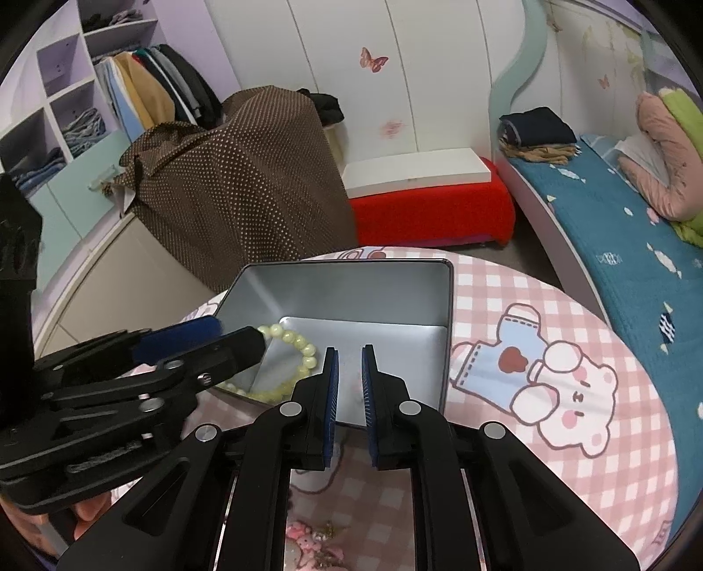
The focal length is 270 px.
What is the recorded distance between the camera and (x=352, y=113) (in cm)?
108.4

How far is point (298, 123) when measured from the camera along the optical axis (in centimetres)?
71.9

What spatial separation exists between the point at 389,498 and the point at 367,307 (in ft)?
0.428

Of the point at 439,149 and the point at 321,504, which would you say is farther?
the point at 439,149

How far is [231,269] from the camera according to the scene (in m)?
0.839

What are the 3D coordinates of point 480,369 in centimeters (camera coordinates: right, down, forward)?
(9.0, 5.2, 16.1)

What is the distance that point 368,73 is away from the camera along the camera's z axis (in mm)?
919

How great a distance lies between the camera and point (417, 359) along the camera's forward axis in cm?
17.9

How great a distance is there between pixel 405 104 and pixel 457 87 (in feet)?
0.878

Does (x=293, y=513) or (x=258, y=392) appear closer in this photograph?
(x=293, y=513)

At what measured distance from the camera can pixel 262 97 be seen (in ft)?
2.181

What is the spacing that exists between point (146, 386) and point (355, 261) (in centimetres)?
12.7

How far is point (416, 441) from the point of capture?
0.068 metres

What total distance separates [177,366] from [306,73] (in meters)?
1.340

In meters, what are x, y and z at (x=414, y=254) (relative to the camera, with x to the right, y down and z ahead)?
(0.064, -0.035, 0.247)

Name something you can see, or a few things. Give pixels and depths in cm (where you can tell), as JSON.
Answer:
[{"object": "pink checked tablecloth", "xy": [571, 308], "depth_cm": 16.0}, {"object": "tin", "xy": [352, 264], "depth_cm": 16.2}, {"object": "bracelet", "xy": [303, 352]}]

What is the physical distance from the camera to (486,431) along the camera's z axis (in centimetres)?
6.3
